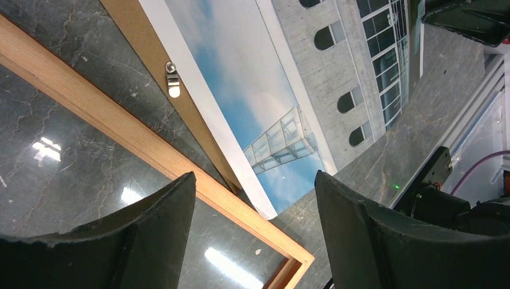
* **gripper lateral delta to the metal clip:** 5.7 centimetres to the left
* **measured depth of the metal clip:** 17.9 centimetres
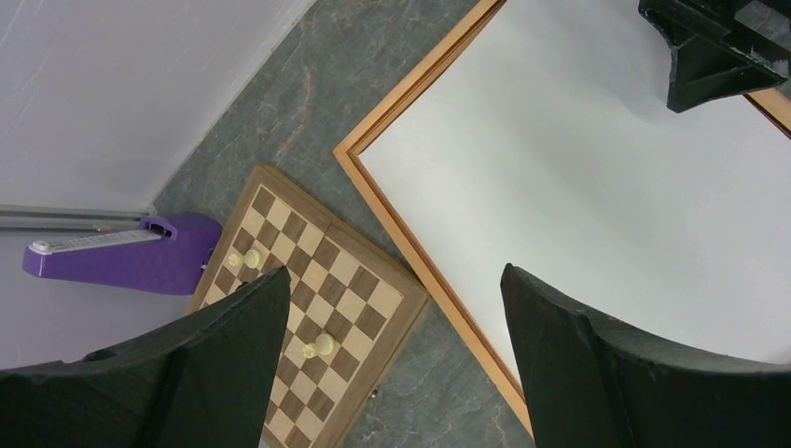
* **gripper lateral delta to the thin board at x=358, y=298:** 4.6 centimetres to the left
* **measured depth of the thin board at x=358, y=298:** 45.5 centimetres
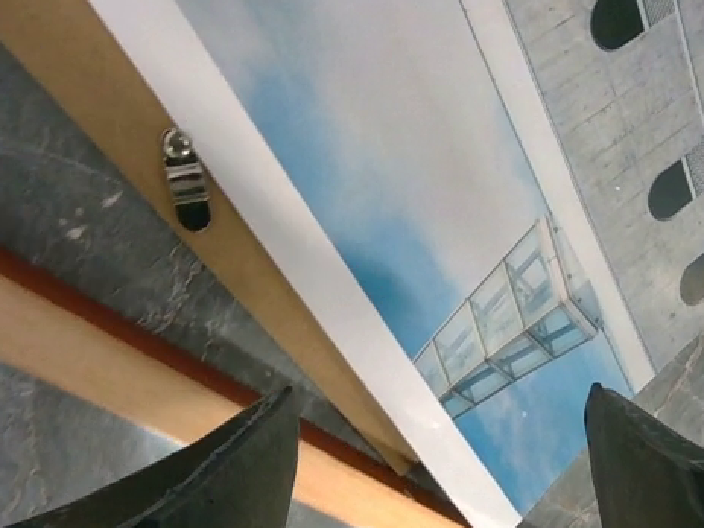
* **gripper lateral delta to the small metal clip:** 5.8 centimetres to the left
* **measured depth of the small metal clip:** 15.0 centimetres
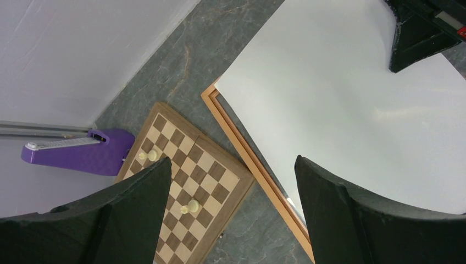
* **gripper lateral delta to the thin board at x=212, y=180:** 4.4 centimetres to the left
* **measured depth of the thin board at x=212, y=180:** 46.6 centimetres
